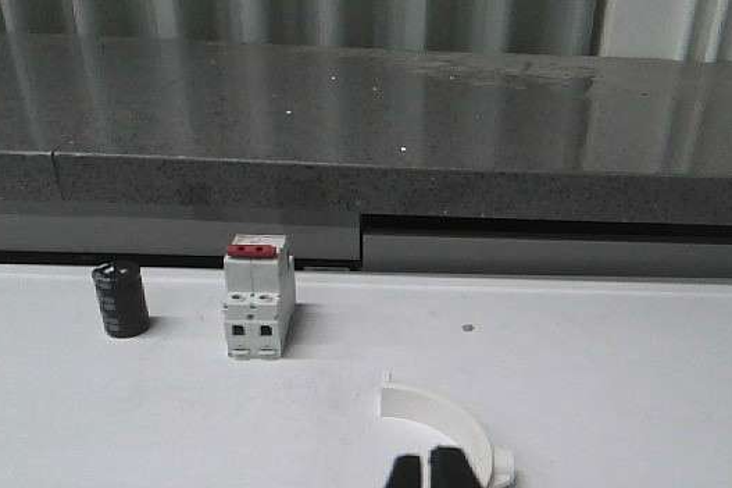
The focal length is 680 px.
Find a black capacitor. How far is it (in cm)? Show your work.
Pixel: (117, 278)
Edge pixels: (114, 261), (128, 336)
Span in pixels = sqrt((128 - 114)**2 + (336 - 261)**2) = 76 px
Physical span ~ 5.2 cm
Distance from the camera = focal length * physical span / span in pixels = 680 * 5.2 / 76 = 46.5 cm
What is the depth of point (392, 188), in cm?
53.3
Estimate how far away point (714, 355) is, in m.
0.49
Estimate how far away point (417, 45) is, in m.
1.04
